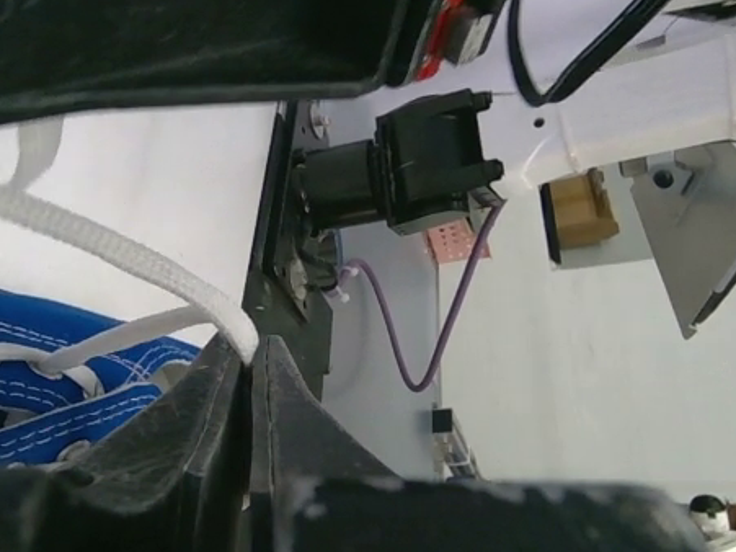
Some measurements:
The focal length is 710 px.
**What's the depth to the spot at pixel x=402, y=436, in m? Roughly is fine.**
about 0.77 meters

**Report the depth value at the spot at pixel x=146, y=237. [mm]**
about 329 millimeters

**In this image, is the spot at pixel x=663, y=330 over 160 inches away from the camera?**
no

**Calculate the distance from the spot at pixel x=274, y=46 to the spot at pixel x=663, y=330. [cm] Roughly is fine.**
about 266 centimeters

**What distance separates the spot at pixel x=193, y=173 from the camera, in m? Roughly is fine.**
about 0.38 meters

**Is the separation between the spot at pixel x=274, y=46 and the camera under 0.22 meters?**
yes

